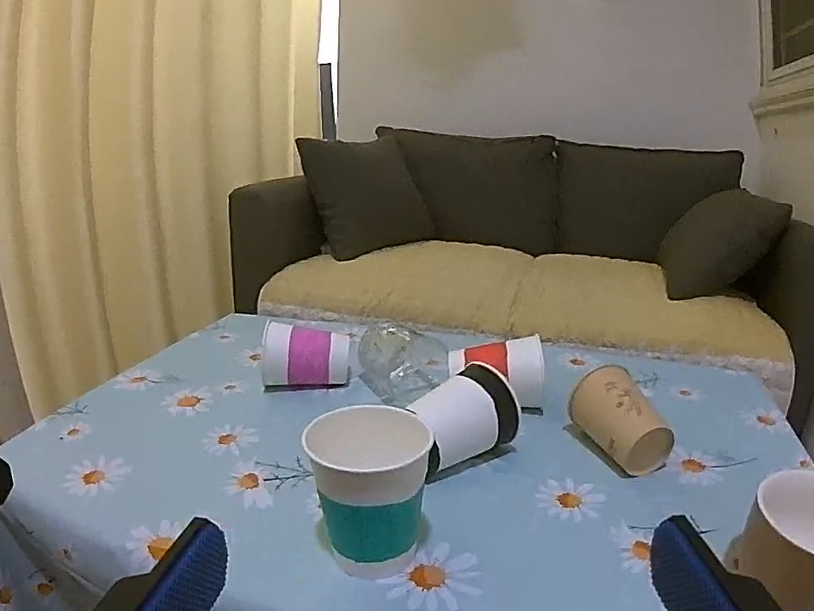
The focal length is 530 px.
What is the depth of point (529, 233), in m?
1.43
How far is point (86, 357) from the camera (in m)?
0.96
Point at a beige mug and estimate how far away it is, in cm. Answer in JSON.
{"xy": [792, 546], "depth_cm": 23.2}
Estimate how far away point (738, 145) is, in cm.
130.3
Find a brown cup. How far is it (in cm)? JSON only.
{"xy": [610, 407], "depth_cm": 42.4}
